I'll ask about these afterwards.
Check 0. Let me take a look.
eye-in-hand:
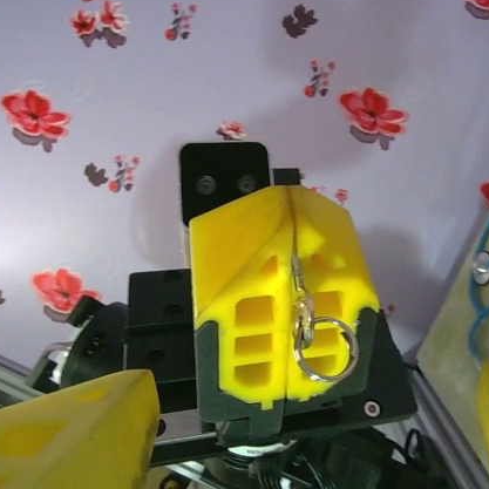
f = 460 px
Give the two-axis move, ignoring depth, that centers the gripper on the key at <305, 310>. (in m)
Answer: 0.002 m to the left / 0.003 m up
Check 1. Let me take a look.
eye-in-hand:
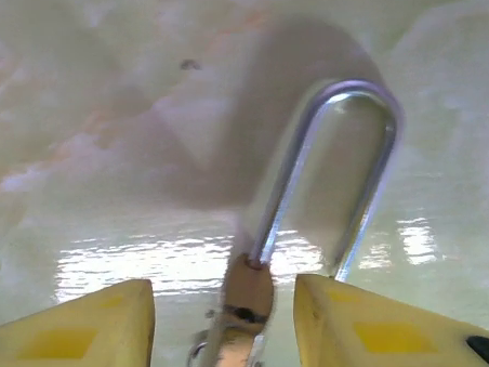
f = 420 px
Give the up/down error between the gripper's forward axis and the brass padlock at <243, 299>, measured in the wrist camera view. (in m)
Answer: 0.008 m down
